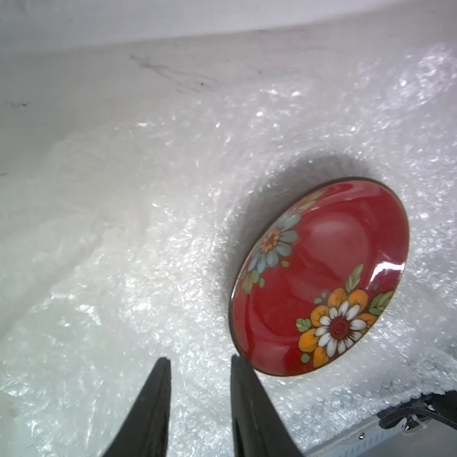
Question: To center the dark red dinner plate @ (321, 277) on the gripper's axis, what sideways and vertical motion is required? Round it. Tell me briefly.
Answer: Shift 9 cm to the right and 4 cm down.

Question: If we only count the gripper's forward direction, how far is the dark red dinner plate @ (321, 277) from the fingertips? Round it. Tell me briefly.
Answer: I'd say 10 cm.

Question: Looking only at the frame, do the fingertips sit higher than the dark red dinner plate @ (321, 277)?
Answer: No.

